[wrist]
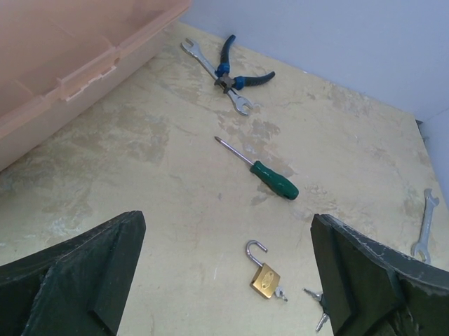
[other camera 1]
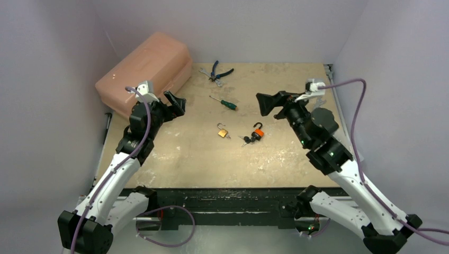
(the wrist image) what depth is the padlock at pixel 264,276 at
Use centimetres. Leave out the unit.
41.1

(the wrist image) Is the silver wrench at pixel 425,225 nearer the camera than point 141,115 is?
no

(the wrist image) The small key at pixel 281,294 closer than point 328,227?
no

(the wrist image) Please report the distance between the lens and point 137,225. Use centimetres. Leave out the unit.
14.2

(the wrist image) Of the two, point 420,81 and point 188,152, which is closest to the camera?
point 188,152

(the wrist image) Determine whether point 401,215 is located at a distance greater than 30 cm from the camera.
yes

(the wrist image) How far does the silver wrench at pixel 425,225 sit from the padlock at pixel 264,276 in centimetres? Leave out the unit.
44.5

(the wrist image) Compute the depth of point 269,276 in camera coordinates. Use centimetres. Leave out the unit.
41.4

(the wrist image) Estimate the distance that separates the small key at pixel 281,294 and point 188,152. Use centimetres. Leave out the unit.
24.2

